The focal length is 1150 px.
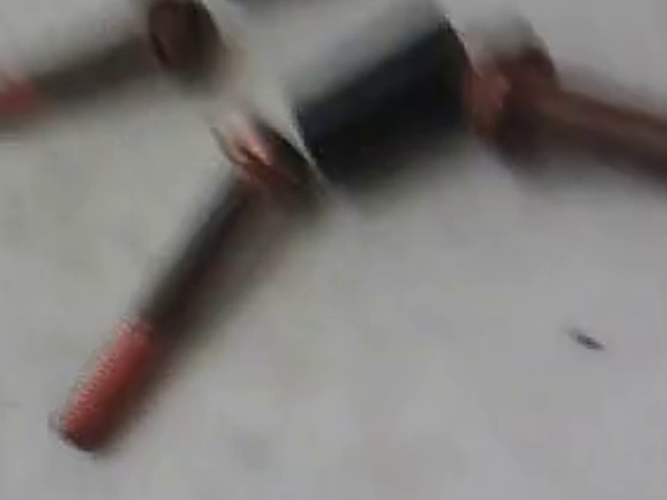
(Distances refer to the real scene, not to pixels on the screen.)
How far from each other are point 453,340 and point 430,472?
0.079 feet

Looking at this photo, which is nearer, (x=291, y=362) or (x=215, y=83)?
(x=291, y=362)

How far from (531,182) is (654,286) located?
3.1 centimetres

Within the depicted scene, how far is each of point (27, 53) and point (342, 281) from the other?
0.425ft

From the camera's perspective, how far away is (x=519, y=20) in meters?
0.23

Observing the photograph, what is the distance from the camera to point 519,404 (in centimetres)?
19.1

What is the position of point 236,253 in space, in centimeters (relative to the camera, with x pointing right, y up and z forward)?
(-2.0, -0.1, 23.3)

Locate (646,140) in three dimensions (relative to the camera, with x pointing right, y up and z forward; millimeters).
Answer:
(51, 18, 194)

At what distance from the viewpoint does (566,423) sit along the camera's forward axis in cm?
18.5

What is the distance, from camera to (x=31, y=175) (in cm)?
27.7

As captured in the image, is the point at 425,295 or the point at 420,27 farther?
the point at 420,27

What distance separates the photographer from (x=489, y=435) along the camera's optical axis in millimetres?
190

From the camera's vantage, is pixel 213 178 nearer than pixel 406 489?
No

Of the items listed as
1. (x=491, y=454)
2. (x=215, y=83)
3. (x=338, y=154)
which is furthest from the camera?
(x=215, y=83)

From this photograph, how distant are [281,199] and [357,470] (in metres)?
0.06

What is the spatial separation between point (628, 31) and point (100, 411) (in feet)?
0.40

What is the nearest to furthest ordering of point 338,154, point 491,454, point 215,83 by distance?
point 491,454, point 338,154, point 215,83

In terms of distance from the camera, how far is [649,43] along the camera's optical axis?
0.699 ft

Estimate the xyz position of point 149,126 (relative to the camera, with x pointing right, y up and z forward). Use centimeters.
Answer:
(-4.3, 2.9, 26.6)

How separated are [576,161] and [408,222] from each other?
0.03 m

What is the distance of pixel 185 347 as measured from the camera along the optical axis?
229mm

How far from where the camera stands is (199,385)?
0.22 metres

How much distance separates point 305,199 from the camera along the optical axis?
23.3cm
